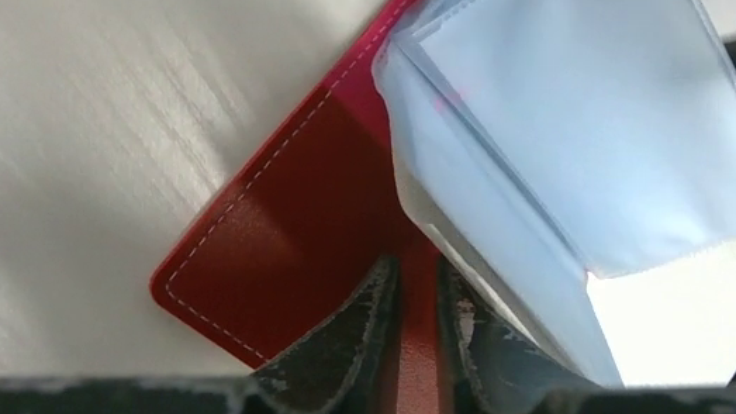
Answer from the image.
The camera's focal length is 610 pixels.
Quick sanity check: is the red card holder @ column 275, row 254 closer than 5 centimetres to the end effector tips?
Yes.

